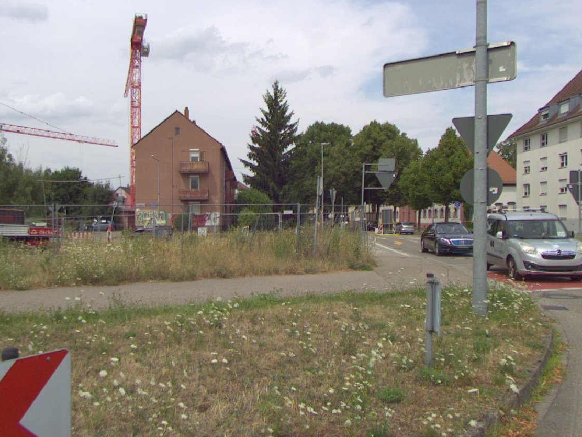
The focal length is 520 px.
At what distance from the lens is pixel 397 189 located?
258 ft

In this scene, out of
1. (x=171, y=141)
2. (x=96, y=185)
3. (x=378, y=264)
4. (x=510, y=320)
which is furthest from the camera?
(x=96, y=185)

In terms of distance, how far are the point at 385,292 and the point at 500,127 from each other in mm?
3643

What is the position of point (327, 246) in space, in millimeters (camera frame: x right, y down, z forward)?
(1097, 834, 16478)

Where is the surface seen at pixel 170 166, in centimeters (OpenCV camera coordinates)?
(-1305, -541, 5515)

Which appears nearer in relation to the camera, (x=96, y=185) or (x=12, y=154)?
(x=12, y=154)

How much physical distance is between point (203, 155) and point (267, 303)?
157 ft

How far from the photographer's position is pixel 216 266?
13.8 metres

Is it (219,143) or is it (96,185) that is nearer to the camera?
(219,143)

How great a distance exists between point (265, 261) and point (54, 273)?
18.5 ft

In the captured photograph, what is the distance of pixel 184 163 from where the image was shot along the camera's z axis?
5420 centimetres

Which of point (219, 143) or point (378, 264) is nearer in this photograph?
point (378, 264)

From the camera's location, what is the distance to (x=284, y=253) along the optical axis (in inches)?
624

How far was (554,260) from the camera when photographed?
47.0 ft

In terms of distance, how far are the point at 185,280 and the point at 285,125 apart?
56.2 meters

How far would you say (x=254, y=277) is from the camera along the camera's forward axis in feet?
44.3

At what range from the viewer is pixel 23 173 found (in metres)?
62.7

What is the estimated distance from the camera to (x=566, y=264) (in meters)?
14.4

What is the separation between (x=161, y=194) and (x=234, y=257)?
42.7 metres

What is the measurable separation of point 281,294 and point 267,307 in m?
1.42

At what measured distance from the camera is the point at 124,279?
40.9ft

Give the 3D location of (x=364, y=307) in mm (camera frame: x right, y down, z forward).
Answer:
(1167, 1404, 8691)

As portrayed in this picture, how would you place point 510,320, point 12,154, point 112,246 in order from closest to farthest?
point 510,320
point 112,246
point 12,154
